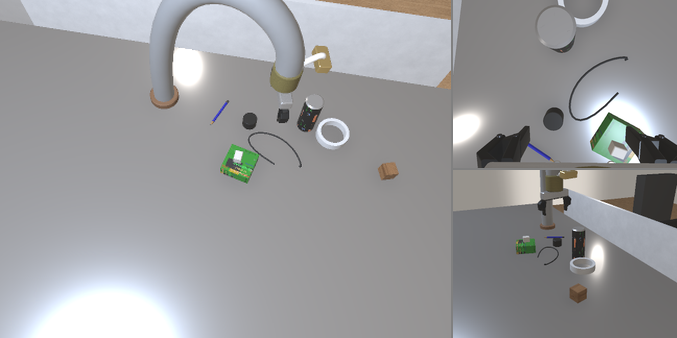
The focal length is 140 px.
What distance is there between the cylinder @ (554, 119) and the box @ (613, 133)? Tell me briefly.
The distance of the cylinder @ (554, 119) from the box @ (613, 133) is about 13.1 cm.
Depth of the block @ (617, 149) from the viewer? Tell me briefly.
From where the picture was taken, the block @ (617, 149) is about 28.2 cm away.
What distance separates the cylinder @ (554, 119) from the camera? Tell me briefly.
In this image, the depth of the cylinder @ (554, 119) is roughly 30.8 cm.
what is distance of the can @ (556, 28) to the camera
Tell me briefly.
The z-distance from the camera to the can @ (556, 28) is 17.7 cm.
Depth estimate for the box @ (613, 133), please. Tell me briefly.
The distance from the camera to the box @ (613, 133) is 30.2 cm.
